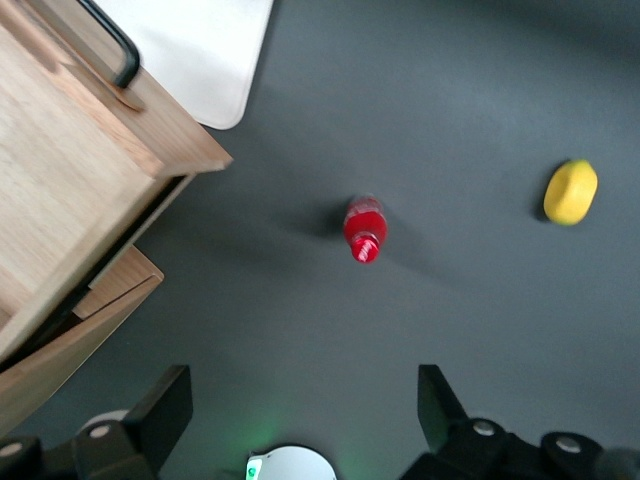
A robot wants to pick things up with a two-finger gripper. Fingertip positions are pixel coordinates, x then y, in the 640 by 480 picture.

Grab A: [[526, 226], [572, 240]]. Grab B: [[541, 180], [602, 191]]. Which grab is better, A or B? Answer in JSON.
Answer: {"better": "B", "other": "misses"}

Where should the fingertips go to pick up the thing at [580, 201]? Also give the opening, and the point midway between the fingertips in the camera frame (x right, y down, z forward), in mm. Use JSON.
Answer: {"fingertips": [[537, 184], [593, 207]], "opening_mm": 83, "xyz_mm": [323, -59, 513]}

